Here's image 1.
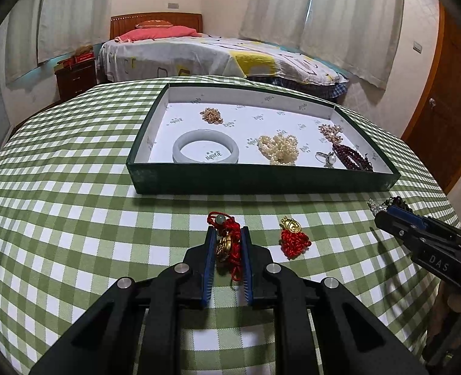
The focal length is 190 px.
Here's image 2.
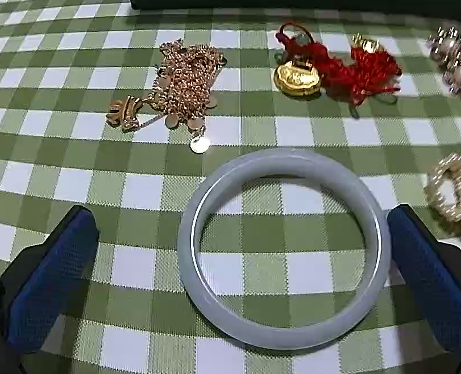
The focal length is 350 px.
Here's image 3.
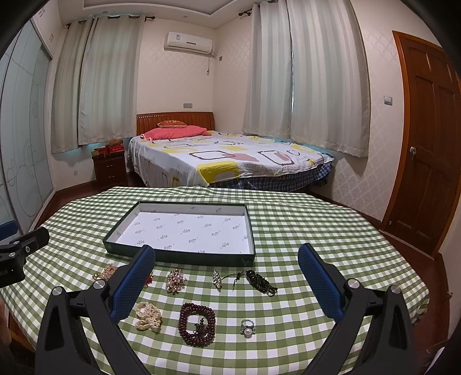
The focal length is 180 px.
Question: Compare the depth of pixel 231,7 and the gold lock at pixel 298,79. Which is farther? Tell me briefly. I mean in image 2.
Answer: Pixel 231,7 is farther.

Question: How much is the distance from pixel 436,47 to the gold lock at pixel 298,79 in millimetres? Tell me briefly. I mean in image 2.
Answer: Approximately 87 mm.

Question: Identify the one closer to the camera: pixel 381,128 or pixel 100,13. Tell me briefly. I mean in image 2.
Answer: Pixel 381,128 is nearer the lens.

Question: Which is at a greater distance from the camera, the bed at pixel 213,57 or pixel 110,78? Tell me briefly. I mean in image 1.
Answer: Pixel 110,78 is further.

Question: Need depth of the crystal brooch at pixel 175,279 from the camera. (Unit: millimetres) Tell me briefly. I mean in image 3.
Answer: Looks like 272 mm.

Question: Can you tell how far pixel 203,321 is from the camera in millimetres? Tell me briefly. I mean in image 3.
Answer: Approximately 205 mm.

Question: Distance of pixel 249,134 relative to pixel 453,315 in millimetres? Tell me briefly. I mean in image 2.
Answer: Approximately 99 mm.

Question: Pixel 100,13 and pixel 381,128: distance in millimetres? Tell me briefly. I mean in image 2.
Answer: Around 167 mm, point to point.

